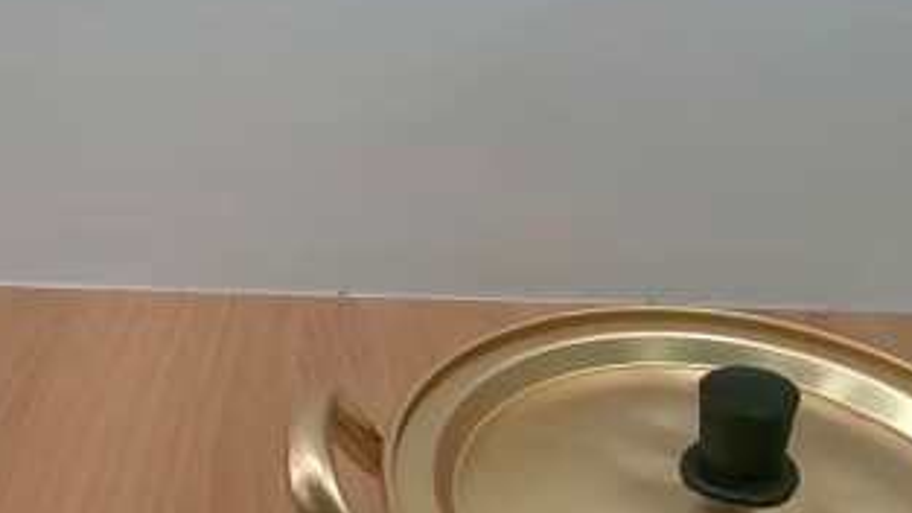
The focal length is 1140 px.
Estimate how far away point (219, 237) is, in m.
0.502
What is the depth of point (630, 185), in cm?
48.3
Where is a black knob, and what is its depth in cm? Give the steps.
Location: (741, 464)
Endpoints: (739, 502), (743, 368)
Apparent size = sqrt((743 - 739)^2 + (502 - 368)^2) = 134 px
True size ≈ 3.1 cm
Depth = focal length * true size / apparent size = 1140 * 3.1 / 134 = 26.4 cm
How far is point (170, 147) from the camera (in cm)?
48.1
